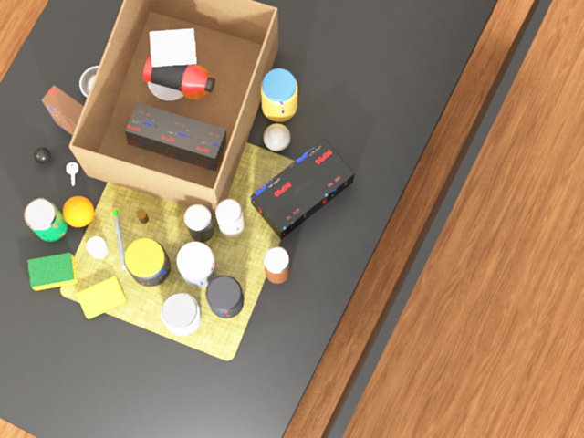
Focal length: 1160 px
| the box at (302, 188) depth estimate | 8 feet |
